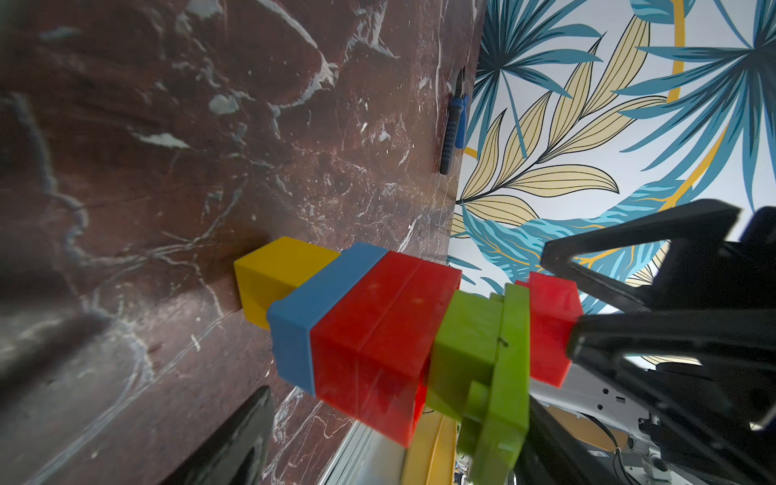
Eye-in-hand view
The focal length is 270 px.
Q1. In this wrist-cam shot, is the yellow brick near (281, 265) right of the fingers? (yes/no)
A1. No

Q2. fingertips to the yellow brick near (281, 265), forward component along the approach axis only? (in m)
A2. 0.044 meters

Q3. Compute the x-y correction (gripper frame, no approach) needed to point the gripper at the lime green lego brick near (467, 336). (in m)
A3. Right 0.026 meters; up 0.021 meters

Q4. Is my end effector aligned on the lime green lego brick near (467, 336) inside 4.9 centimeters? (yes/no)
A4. Yes

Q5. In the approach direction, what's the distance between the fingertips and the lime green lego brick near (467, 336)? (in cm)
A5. 0.5 centimeters

